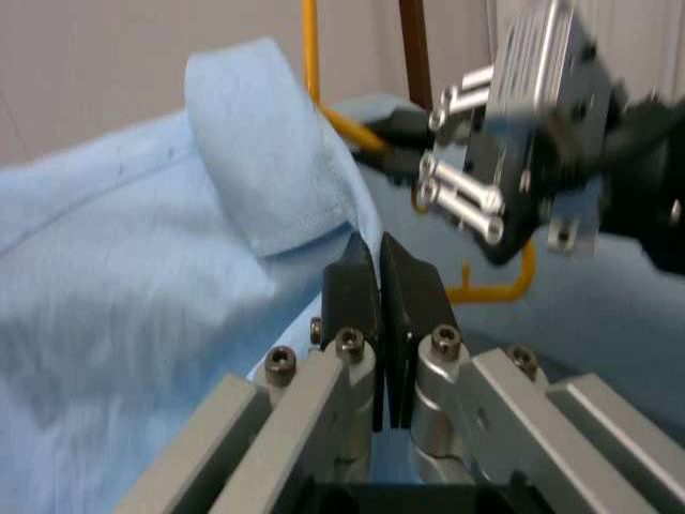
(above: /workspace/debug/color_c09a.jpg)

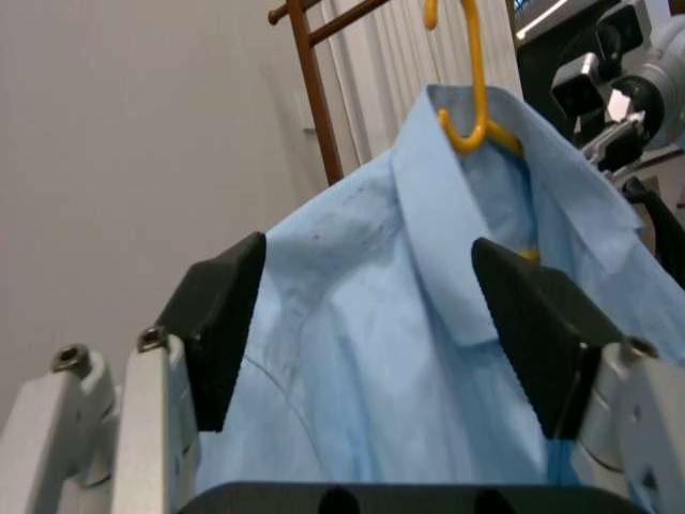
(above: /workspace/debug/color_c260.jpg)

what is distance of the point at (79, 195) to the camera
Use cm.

51.5 cm

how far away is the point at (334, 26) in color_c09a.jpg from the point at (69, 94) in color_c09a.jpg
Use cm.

50.3 cm

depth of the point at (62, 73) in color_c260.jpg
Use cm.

52.2 cm

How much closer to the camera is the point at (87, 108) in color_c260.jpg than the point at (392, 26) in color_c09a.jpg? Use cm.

29.1 cm

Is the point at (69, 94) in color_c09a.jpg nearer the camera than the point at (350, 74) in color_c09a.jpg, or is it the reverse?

the point at (69, 94) in color_c09a.jpg

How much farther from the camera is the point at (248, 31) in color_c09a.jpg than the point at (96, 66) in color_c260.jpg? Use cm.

10.2 cm

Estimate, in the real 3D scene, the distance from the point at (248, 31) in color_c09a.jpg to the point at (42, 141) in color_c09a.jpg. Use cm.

37.0 cm

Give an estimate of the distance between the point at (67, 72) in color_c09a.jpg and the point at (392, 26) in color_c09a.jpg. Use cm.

65.7 cm

